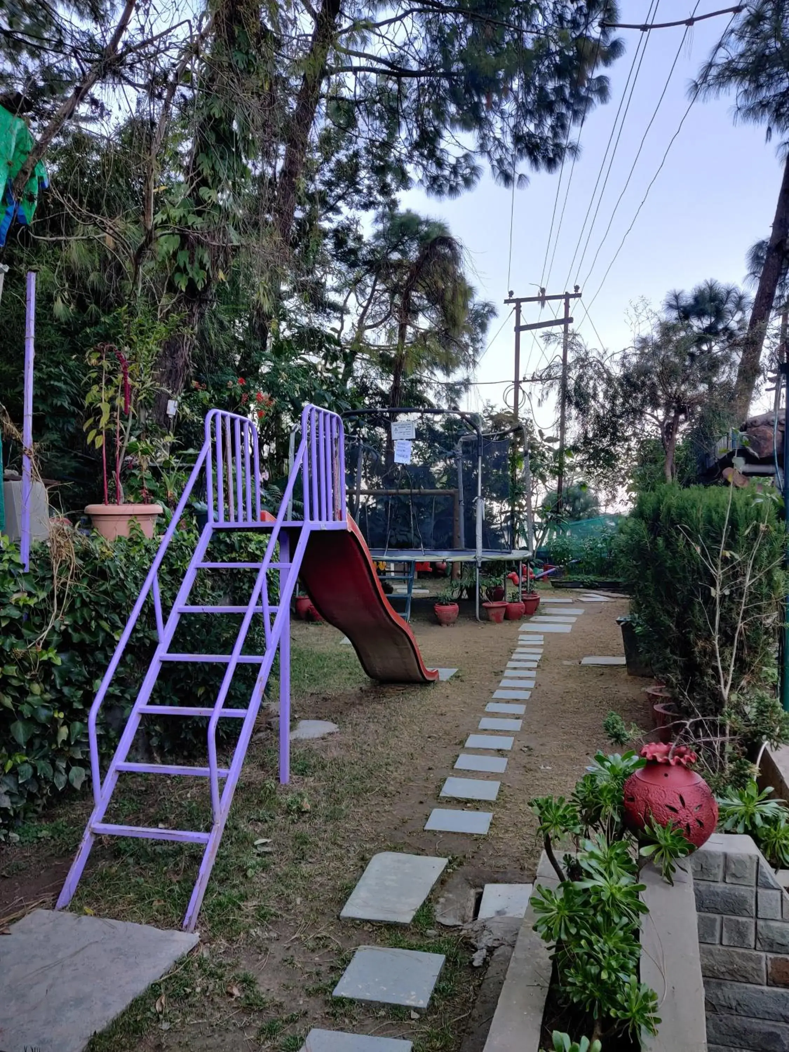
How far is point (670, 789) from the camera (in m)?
1.87
